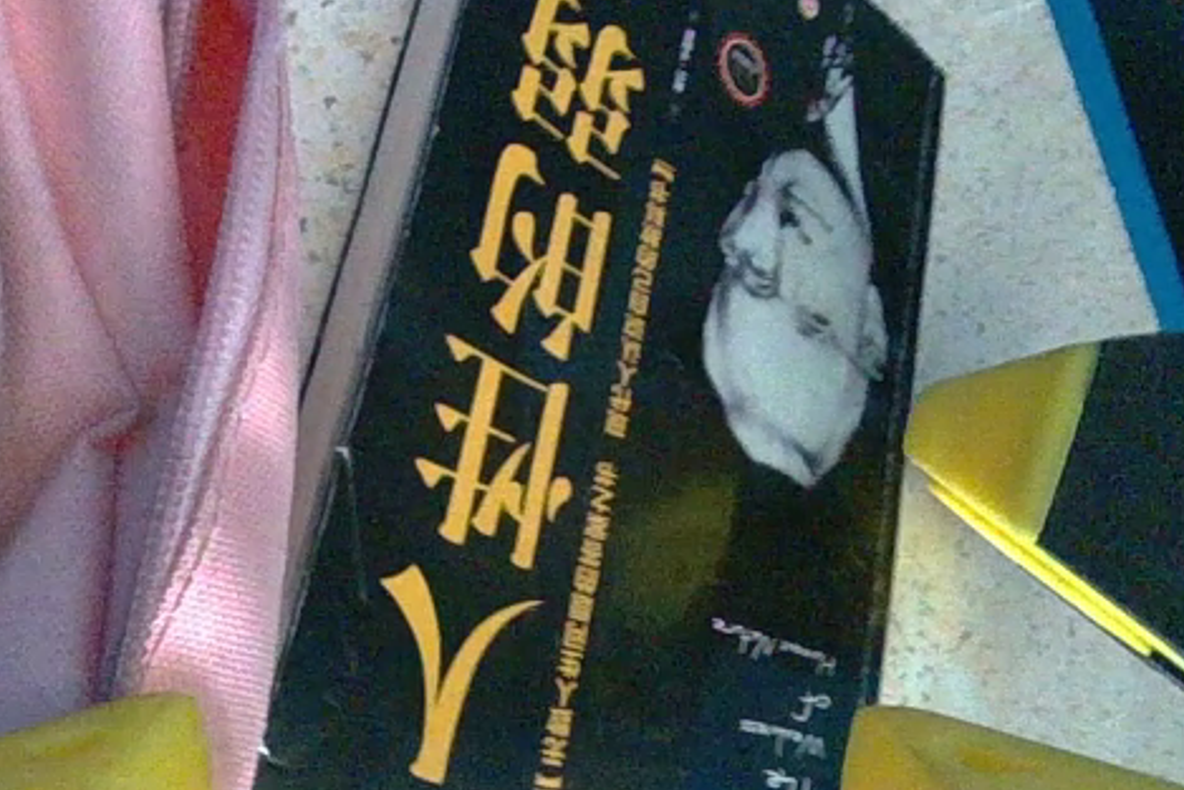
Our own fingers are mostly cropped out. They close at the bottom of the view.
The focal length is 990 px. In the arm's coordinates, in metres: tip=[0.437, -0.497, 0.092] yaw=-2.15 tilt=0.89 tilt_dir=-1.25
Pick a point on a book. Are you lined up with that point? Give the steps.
Book: at (614, 362)
Going straight down, the gripper lands at: (298, 699)
Offset right in the image ≈ 0.060 m
Offset up in the image ≈ 0.055 m
Image right, in the arm's axes = (cos(yaw), sin(yaw)) = (cos(-2.15), sin(-2.15)) = (-0.547, -0.837)
Image up, in the arm's axes = (-sin(yaw), cos(yaw)) = (0.837, -0.547)
Move = offset right × image right + offset up × image up = 0.060 × (-0.547, -0.837) + 0.055 × (0.837, -0.547) = (0.013, -0.080) m
Goal = tip + move = (0.437, -0.497) + (0.013, -0.080) = (0.450, -0.577) m
Length of the move = √(0.013² + (-0.080)²) = 0.081 m
Lined up (within 0.02 m)? 0.081 ≥ 0.02, so no
